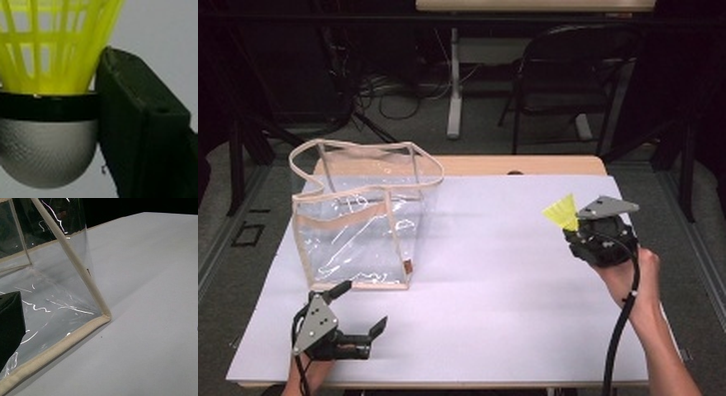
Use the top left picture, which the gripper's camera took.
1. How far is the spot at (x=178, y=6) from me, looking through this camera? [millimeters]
Depth: 374 mm.
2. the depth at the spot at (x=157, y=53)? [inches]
13.5 in from the camera.
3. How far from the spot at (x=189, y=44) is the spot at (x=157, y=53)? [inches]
That's roughly 1.4 in.
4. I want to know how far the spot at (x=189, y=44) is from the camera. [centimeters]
36.1 cm from the camera.
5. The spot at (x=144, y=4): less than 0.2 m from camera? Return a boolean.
False
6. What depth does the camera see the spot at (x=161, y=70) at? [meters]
It's roughly 0.336 m from the lens.
